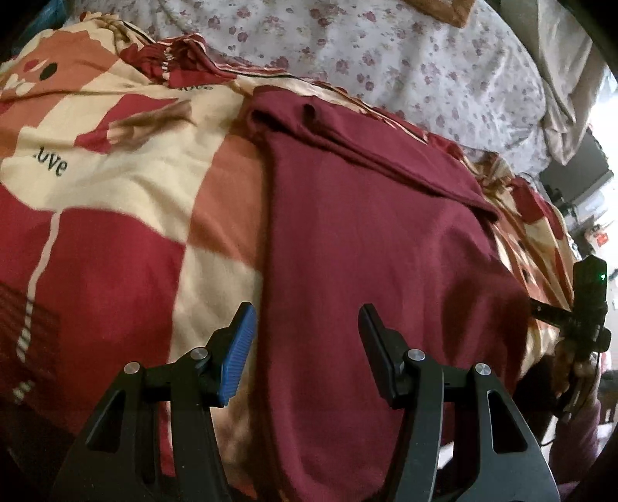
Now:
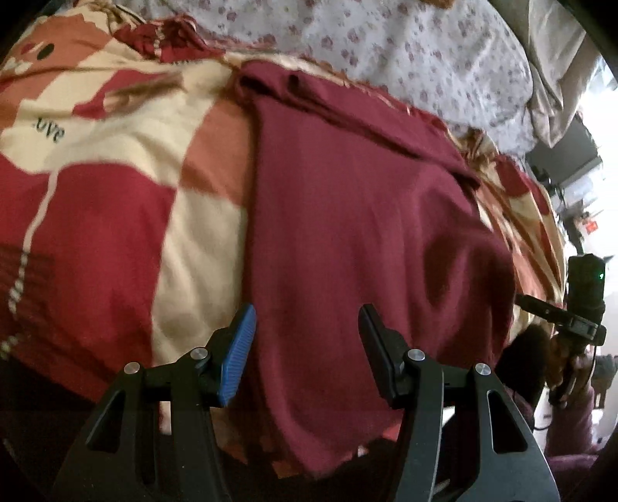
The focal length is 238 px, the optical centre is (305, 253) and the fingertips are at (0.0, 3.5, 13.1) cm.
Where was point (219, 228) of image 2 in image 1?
[232, 290]
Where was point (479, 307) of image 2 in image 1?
[496, 349]
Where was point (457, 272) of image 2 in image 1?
[476, 319]
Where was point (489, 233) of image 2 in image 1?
[508, 274]
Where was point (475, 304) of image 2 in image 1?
[492, 346]
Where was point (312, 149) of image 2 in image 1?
[330, 195]
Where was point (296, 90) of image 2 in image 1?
[311, 125]
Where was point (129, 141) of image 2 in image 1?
[133, 187]
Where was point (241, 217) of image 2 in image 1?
[256, 282]
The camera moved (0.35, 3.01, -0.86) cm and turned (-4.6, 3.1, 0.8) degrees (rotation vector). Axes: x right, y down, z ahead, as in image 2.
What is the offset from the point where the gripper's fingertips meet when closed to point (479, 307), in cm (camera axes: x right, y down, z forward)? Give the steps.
In image 1: (496, 349)
Lens distortion: too large to triangulate
Depth ~ 18.8 cm
Right of the camera ~ 17.5 cm
Down from the camera ~ 5.5 cm
Offset = (right, down, depth) - fingertips = (17.5, 5.5, 18.8) - (0.0, 3.5, 13.1) = (17.5, 2.0, 5.7) cm
If I closed now, would that point be between the fingertips? no
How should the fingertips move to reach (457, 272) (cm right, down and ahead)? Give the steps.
In image 1: (476, 319)
Lens distortion: too large to triangulate
Depth ~ 20.4 cm
Right of the camera ~ 15.2 cm
Down from the camera ~ 1.9 cm
Offset = (right, down, depth) - fingertips = (15.2, 1.9, 20.4) - (0.0, 3.5, 13.1) = (15.2, -1.6, 7.3) cm
If I closed now, would that point be between the fingertips? no
